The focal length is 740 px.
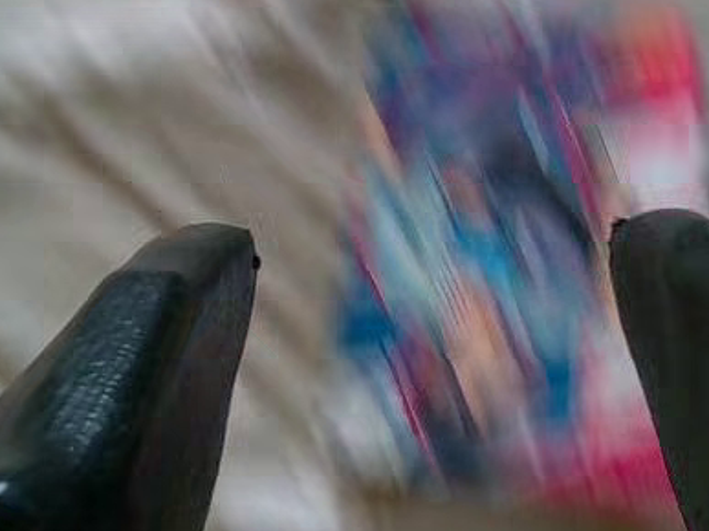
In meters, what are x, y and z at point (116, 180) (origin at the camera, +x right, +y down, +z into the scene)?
(-0.098, -0.035, 0.304)

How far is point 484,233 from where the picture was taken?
27.4 cm

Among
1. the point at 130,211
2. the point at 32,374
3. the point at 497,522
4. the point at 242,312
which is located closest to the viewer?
the point at 32,374

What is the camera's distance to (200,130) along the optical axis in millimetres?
303

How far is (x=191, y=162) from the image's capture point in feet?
0.99

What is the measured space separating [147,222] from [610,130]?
188 mm

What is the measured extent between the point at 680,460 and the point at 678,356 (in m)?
0.01

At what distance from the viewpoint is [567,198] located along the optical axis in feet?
0.90

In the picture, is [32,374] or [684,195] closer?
[32,374]

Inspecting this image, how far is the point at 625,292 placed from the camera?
0.322ft

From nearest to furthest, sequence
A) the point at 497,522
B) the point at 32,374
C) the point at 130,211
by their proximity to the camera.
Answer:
the point at 32,374, the point at 497,522, the point at 130,211

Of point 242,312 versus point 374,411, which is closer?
point 242,312

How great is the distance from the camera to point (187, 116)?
305mm

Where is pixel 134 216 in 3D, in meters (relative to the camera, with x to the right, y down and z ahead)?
(-0.089, -0.020, 0.299)

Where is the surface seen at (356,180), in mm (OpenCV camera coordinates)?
(0, -34, 288)

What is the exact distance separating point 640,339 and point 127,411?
0.211 ft

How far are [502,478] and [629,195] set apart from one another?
0.374 feet

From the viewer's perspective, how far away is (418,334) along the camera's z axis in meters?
0.27

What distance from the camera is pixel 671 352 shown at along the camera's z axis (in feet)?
0.27

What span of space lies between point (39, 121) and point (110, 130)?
0.03 metres

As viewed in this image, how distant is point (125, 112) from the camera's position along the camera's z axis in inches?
12.17

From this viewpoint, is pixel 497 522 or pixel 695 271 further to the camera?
pixel 497 522
